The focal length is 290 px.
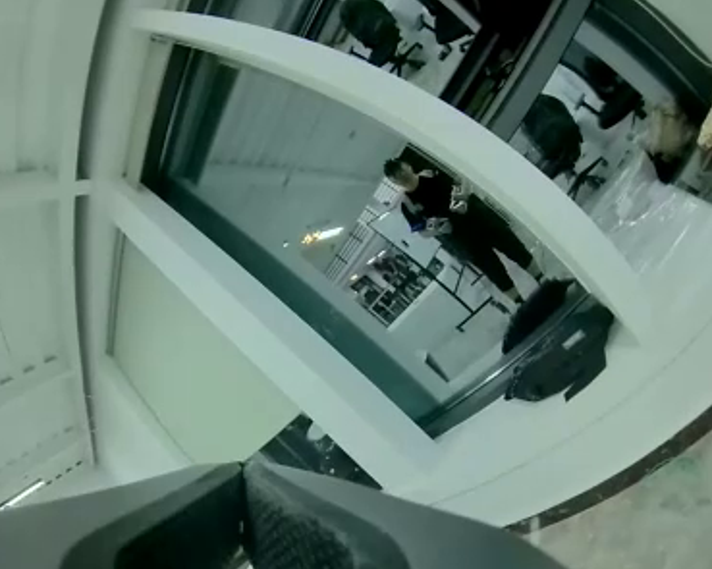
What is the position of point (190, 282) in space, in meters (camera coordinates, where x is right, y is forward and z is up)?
(-0.703, 1.114, 0.022)

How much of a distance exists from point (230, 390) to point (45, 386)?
2.08m

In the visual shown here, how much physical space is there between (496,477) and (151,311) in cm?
195.7

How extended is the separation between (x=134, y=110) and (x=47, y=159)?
585 mm

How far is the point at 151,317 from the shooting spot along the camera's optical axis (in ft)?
5.10

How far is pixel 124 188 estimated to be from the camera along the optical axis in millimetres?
1182

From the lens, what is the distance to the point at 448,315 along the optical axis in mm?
3681

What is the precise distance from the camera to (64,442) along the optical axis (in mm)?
2203

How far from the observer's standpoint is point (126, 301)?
5.311ft

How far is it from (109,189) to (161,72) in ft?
2.21

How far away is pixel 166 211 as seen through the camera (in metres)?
1.23

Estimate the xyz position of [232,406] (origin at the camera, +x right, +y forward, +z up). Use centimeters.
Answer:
(-69.3, 150.3, -72.0)

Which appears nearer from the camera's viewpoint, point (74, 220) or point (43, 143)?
point (43, 143)

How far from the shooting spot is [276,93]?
93.95 inches

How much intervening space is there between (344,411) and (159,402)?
1.75 meters

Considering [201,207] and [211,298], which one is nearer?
[211,298]

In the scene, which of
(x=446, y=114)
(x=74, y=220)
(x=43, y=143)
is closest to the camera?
(x=446, y=114)

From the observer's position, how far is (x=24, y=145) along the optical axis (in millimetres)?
792

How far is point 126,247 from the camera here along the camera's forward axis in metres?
1.45

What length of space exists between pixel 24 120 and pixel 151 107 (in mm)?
679

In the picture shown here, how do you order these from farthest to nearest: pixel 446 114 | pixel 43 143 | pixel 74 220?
pixel 74 220
pixel 43 143
pixel 446 114

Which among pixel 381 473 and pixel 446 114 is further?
pixel 381 473

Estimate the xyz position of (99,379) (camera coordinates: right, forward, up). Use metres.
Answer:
(-2.375, 1.931, -0.881)
